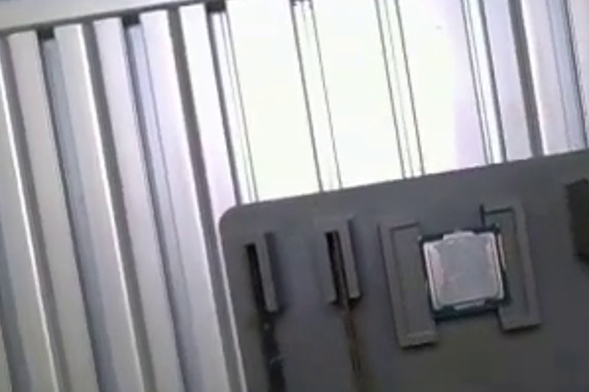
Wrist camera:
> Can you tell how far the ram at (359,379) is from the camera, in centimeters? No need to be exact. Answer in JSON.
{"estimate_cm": 36}
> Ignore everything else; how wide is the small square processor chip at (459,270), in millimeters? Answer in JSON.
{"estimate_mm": 34}
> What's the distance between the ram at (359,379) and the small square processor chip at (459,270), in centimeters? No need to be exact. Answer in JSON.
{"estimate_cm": 7}
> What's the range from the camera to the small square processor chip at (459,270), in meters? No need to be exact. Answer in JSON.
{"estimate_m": 0.35}
